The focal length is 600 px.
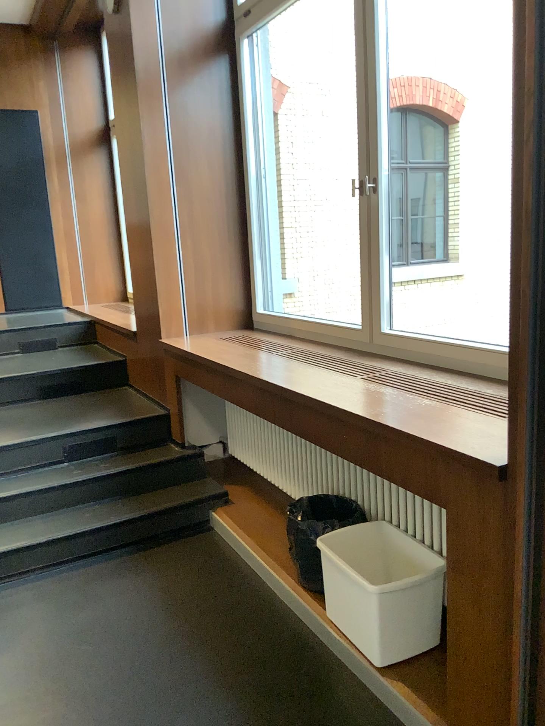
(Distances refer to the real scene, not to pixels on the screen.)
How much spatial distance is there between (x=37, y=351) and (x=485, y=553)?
4107mm

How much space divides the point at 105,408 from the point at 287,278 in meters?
1.52

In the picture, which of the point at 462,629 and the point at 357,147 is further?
the point at 357,147

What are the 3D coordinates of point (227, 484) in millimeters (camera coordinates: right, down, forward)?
(-264, 776, 3605)

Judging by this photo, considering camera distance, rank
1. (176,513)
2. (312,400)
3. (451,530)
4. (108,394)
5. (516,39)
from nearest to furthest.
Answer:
(516,39) → (451,530) → (312,400) → (176,513) → (108,394)

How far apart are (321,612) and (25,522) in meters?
1.63

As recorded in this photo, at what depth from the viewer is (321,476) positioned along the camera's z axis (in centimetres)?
283

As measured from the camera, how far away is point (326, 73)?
3783mm

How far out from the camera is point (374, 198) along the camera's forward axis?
273 cm

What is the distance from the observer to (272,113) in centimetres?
384

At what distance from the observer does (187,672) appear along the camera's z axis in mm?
2172

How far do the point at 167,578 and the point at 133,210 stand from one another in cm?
215

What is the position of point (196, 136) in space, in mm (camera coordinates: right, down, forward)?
(-461, -1338, 3688)

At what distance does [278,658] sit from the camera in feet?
7.25

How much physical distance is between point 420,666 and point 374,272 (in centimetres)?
164

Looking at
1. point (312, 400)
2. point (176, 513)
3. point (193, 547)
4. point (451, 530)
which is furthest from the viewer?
point (176, 513)

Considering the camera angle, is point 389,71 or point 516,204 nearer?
point 516,204

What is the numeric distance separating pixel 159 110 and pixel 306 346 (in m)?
1.66

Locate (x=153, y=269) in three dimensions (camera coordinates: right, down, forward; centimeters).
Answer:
(-73, -53, 376)

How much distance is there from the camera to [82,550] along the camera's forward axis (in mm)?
3002

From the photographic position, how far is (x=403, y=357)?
2631 millimetres

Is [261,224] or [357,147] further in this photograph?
[261,224]

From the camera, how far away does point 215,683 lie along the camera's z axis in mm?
2113
